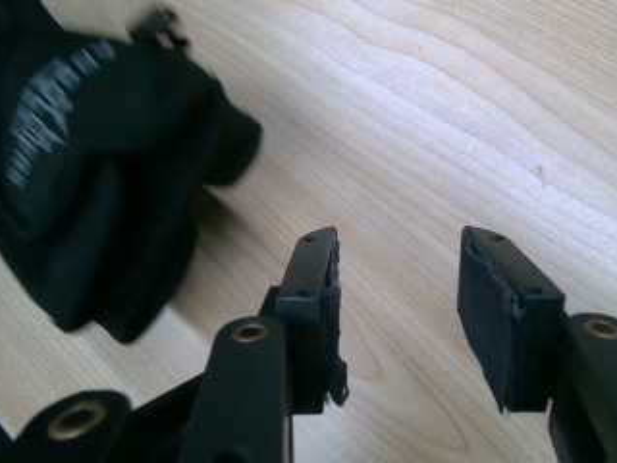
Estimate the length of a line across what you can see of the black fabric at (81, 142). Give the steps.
Physical size ≈ 8.1 cm
Opposite edges: (29, 292), (117, 43)
Size in the image = √((117 - 29)² + (292 - 43)²) = 264 px
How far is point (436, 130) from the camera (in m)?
0.18
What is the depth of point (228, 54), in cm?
20.0
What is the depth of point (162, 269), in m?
0.14
